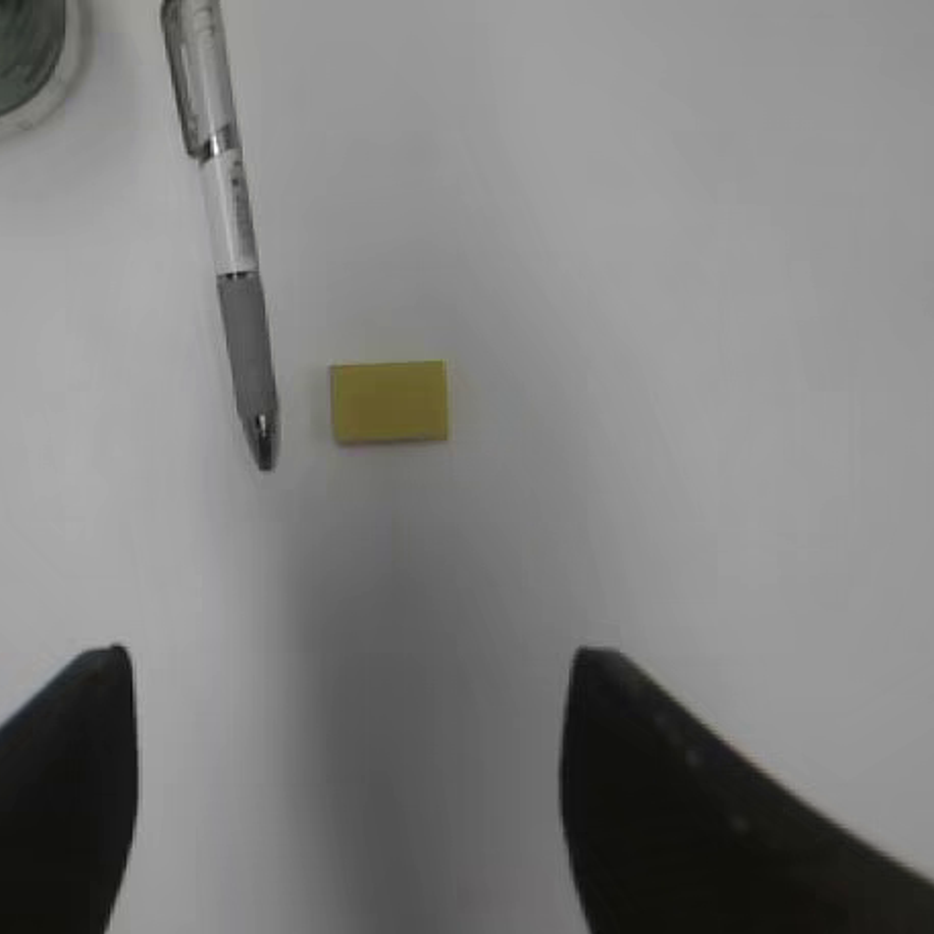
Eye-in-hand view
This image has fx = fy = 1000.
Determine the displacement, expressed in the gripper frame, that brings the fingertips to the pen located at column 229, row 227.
The three-part move needed to put the fingertips on the pen located at column 229, row 227 is 3.0 centimetres to the left, 3.3 centimetres up and 17.3 centimetres forward.

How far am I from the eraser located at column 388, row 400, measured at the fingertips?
The distance from the fingertips to the eraser located at column 388, row 400 is 16.1 centimetres.

